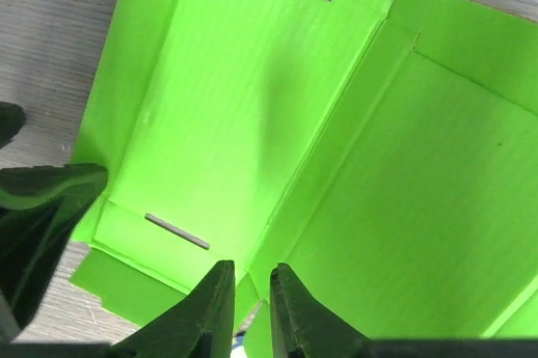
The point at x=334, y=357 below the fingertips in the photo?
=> yes
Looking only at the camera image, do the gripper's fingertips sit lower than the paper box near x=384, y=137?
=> yes
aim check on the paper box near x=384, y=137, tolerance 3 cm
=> no
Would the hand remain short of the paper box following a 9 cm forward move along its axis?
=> no
